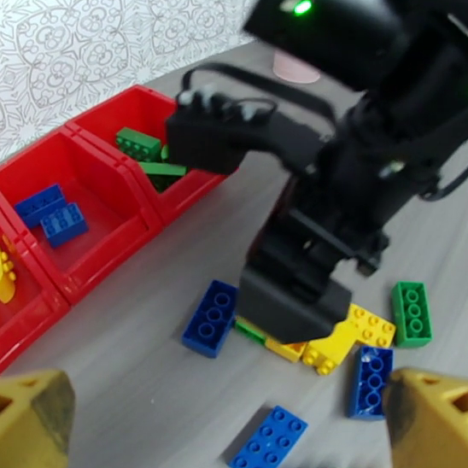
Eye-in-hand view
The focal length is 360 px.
<question>The lone green brick seen at (411,313) — how far ahead of the fingertips along the approach axis? Answer in a sentence.</question>
<answer>The axial distance from the jaws to the lone green brick seen at (411,313) is 165 mm.</answer>
<question>What lateral offset do the fingertips have to make up to be aligned with the lone green brick seen at (411,313)? Answer in a sentence.</question>
<answer>To line the gripper up with the lone green brick seen at (411,313), it needs to move 179 mm right.</answer>
